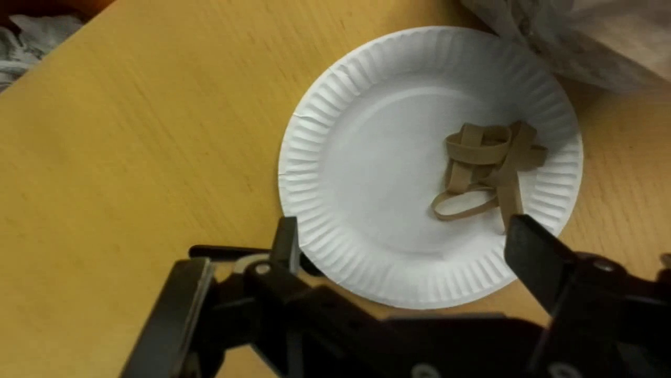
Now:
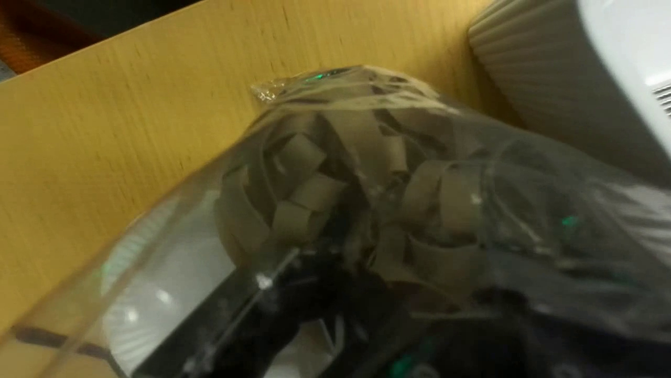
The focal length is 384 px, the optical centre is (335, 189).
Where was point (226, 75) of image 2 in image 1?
out of view
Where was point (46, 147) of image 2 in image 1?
[197, 48]
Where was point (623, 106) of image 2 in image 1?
out of view
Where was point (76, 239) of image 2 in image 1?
[240, 144]
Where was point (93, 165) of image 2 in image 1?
[249, 55]
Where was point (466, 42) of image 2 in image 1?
out of view
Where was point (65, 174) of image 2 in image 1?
[221, 74]
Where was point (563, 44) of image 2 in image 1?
out of view
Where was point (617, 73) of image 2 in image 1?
out of view
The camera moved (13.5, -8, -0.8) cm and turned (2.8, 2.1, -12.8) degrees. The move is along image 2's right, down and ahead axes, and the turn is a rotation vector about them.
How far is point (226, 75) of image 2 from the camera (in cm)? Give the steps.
In image 1: out of view, so can't triangulate
Estimated depth ~ 26.9 cm
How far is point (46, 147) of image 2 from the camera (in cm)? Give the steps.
In image 1: (197, 48)
Lens distortion: small
With the camera's turn undone = (197, 48) rotated by (-2.8, -2.1, 12.8) degrees = (216, 39)
Shift in x = 216 - 46 = 170 px
Pixels from centre = 216 - 335 = -119 px
Depth = (focal length * move right - pixels from centre * move ahead) / shift = (384 * 13.5 - (-119) * (-0.8)) / 170 = (5184 - 95.2) / 170 = 5088.8 / 170 = 29.9 cm
